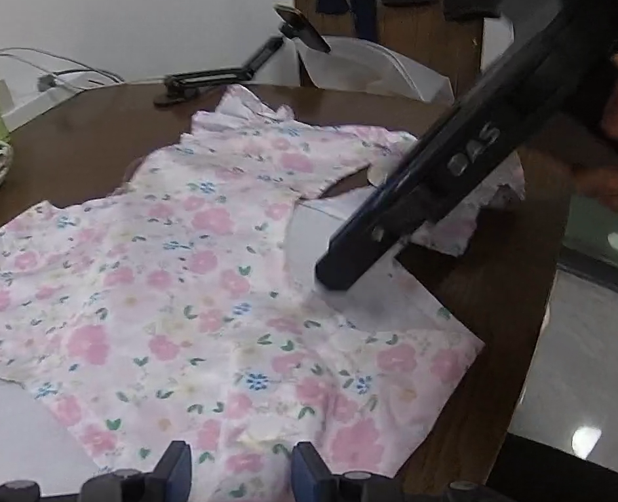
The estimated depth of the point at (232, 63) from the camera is 1.073 metres.
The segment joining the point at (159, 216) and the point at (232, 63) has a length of 0.842 metres.
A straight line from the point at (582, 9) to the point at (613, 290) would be 1.358 metres long.
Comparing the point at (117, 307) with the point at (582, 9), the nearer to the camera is the point at (582, 9).
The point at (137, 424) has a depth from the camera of 0.199 metres.
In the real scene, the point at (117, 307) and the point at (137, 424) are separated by 0.089 metres, point to point.
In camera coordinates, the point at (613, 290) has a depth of 1.224 metres.
